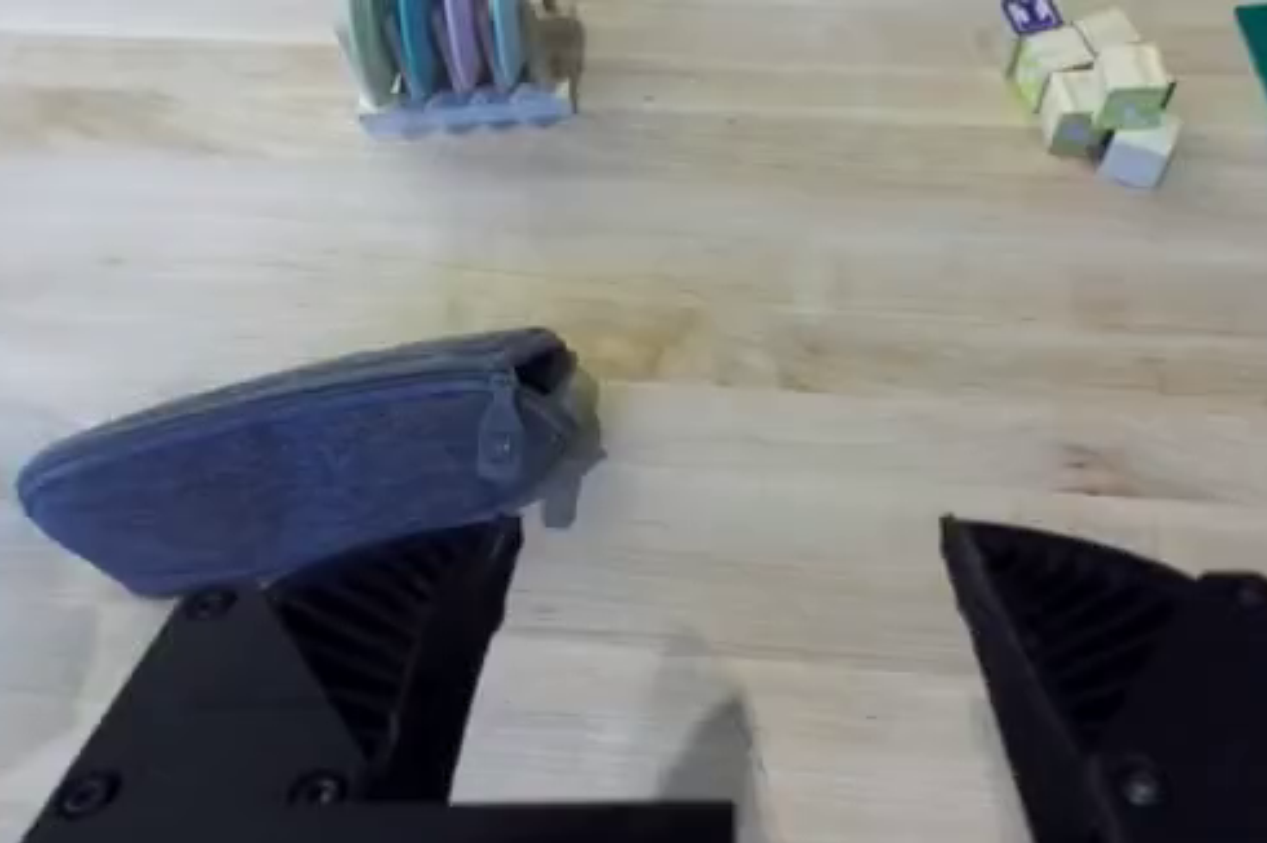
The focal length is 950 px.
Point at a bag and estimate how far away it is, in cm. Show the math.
Position in the image: (298, 466)
Edge pixels: (48, 537), (577, 394)
Apparent span = sqrt((577 - 48)^2 + (537 - 394)^2) = 548 px
Physical span: about 23.5 cm
Depth = focal length * physical span / apparent span = 950 * 23.5 / 548 = 40.7 cm
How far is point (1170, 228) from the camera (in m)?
0.512
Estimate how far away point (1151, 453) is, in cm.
45.7
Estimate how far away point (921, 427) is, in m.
0.469
